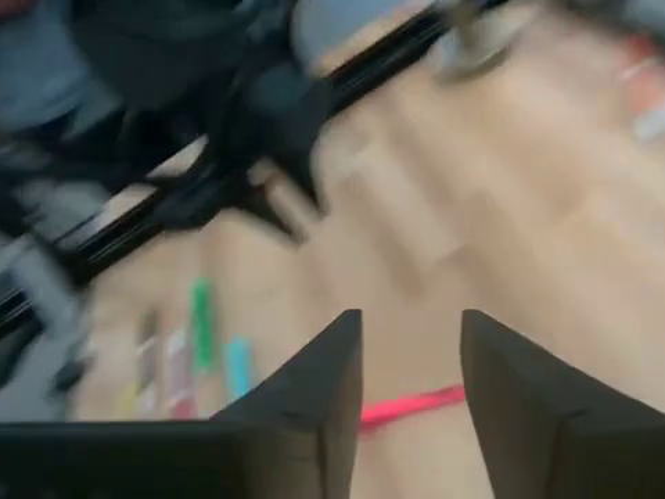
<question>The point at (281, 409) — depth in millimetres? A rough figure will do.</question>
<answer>around 61 mm</answer>
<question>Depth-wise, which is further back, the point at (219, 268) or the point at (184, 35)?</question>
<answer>the point at (219, 268)</answer>
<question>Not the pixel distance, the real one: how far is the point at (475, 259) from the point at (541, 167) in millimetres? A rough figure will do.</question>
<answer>around 110 mm</answer>
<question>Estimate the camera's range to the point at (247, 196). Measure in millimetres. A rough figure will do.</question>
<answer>around 326 mm</answer>
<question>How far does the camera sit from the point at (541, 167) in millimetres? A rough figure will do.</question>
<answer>around 395 mm</answer>
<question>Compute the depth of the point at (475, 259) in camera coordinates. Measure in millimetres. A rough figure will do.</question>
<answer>around 375 mm</answer>
